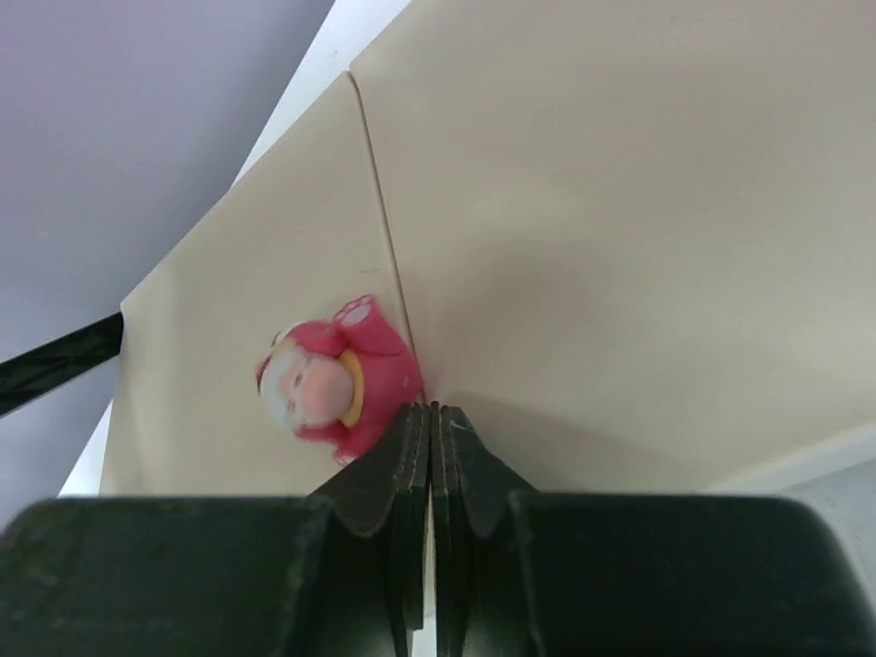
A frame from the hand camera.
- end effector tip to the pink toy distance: 2.5 cm
